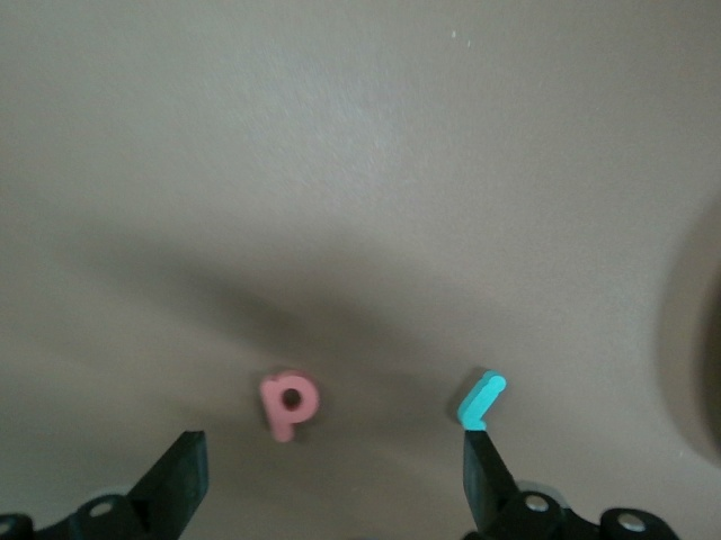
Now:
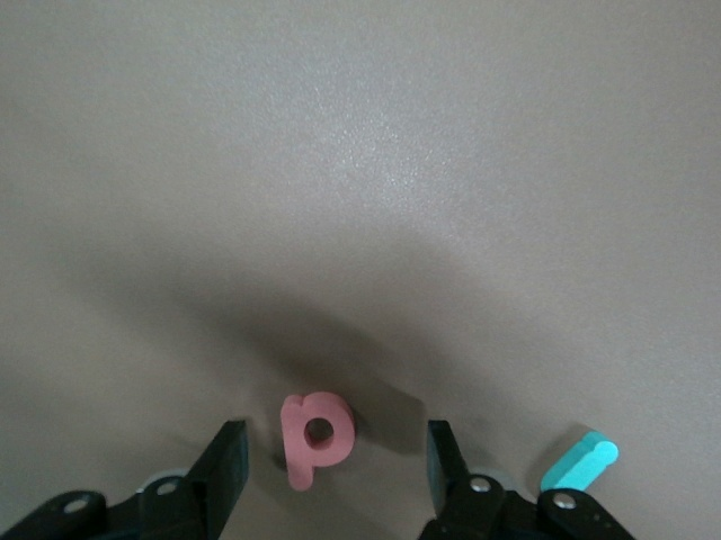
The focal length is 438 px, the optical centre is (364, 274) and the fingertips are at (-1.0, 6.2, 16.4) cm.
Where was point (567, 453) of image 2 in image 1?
[472, 389]
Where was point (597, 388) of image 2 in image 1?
[490, 337]
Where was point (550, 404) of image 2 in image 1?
[456, 355]
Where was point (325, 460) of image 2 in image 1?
[298, 418]
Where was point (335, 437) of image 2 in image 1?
[304, 401]
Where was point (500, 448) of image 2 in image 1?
[425, 391]
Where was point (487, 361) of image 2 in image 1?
[408, 328]
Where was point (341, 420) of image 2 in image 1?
[308, 388]
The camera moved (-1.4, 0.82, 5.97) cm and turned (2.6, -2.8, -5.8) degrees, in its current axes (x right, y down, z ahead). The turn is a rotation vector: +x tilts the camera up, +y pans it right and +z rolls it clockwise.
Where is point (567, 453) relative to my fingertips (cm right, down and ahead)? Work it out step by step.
Match in image 1: (472, 389)
Lens distortion: small
Without the rotation = (472, 389) rotated by (-2.6, 2.8, 5.8) degrees = (483, 424)
Shift in x = 483 - 567 = -84 px
Pixels from centre = 483 - 364 = 119 px
Depth = (focal length × move right - pixels from centre × move ahead) / shift = (438 × (-1.4) - 119 × 5.97) / (-84) = (-613.2 - 710.43) / (-84) = -1323.63 / (-84) = 15.8 cm
Right of the camera ≈ 7.4 cm
Down from the camera ≈ 6.5 cm
Offset = (right, down, depth) - fingertips = (7.4, 6.5, 15.8) - (-1.0, 6.2, 16.4) = (8.4, 0.3, -0.6) cm
Is that point where the fingertips would close? no
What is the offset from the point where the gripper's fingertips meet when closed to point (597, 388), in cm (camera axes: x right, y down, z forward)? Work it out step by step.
Match in image 1: (490, 337)
Lens distortion: small
Without the rotation = (490, 337) rotated by (-2.6, 2.8, 5.8) degrees = (506, 372)
Shift in x = 506 - 597 = -91 px
Pixels from centre = 506 - 364 = 142 px
Depth = (focal length × move right - pixels from centre × move ahead) / shift = (438 × (-1.4) - 142 × 5.97) / (-91) = (-613.2 - 847.74) / (-91) = -1460.94 / (-91) = 16.1 cm
Right of the camera = (x - centre x) × depth / focal length = (597 - 364) × 16.1 / 438 = 8.6 cm
Down from the camera = (y - centre y) × depth / focal length = (388 - 274) × 16.1 / 438 = 4.2 cm
Offset = (right, down, depth) - fingertips = (8.6, 4.2, 16.1) - (-1.0, 6.2, 16.4) = (9.6, -2.0, -0.3) cm
Is that point where the fingertips would close? no
